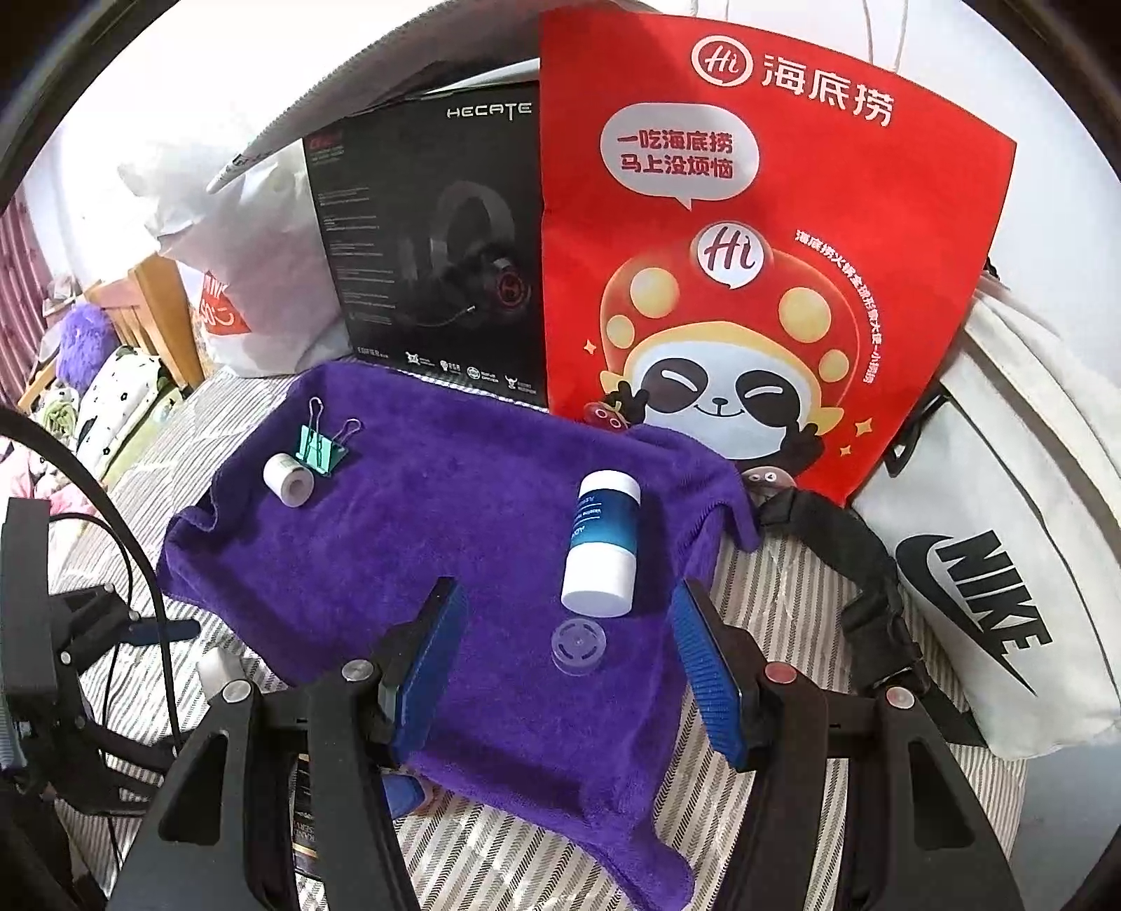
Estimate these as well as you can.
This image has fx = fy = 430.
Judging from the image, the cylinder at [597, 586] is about 80mm long.
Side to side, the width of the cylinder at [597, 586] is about 34mm.
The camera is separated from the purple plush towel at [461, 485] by 277mm.
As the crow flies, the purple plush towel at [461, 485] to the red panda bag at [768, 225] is 235mm.
